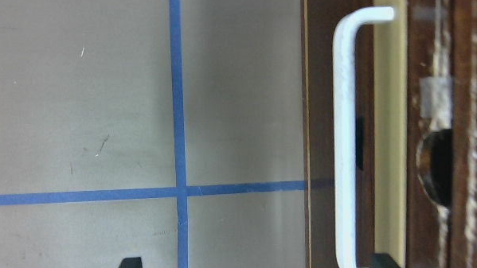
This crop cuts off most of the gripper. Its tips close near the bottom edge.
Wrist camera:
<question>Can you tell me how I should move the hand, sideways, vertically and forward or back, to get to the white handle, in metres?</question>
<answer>right 0.072 / up 0.116 / forward 0.058</answer>
